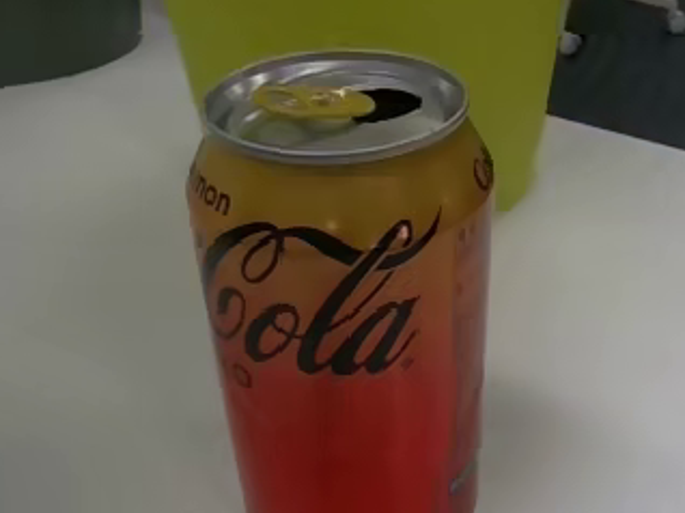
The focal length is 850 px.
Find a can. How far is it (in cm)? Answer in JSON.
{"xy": [341, 246], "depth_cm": 16.1}
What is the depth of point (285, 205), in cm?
16.0
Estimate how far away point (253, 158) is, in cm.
16.2
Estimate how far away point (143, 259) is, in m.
0.36
